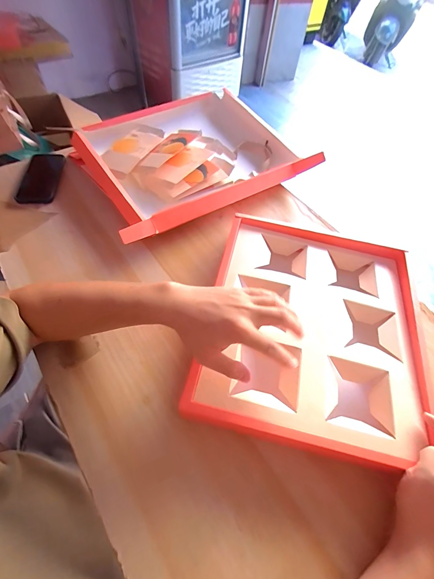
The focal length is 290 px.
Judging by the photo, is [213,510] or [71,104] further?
[71,104]

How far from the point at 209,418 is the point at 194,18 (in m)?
2.616

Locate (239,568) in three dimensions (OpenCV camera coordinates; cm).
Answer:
(2.5, 30.7, 31.9)

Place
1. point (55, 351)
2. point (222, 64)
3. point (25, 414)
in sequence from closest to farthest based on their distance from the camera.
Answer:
point (55, 351)
point (25, 414)
point (222, 64)

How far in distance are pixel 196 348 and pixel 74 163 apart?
60.6 centimetres

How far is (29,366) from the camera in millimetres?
1110

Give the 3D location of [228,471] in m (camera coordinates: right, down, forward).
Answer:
(0.014, 0.224, 0.356)

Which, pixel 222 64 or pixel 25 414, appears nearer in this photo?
pixel 25 414

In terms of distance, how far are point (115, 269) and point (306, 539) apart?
50.2cm

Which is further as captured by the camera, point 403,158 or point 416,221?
point 403,158

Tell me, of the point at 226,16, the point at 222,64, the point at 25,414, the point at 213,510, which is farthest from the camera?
the point at 222,64

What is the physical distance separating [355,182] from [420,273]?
3.119 feet

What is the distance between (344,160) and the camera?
229.2 centimetres

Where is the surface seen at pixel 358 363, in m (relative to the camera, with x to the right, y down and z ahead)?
(0.203, 0.106, 0.415)

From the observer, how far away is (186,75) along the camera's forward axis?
2148 mm

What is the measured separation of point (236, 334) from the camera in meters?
0.335

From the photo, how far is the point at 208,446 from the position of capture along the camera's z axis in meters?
0.371

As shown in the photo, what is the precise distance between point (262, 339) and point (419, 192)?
246.5 centimetres

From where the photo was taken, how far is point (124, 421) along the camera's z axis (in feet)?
1.296

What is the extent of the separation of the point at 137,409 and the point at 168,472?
9.1 centimetres

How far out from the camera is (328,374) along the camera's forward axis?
0.399 m

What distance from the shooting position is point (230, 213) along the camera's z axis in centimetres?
65.6

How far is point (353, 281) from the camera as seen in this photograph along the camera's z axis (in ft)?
1.716
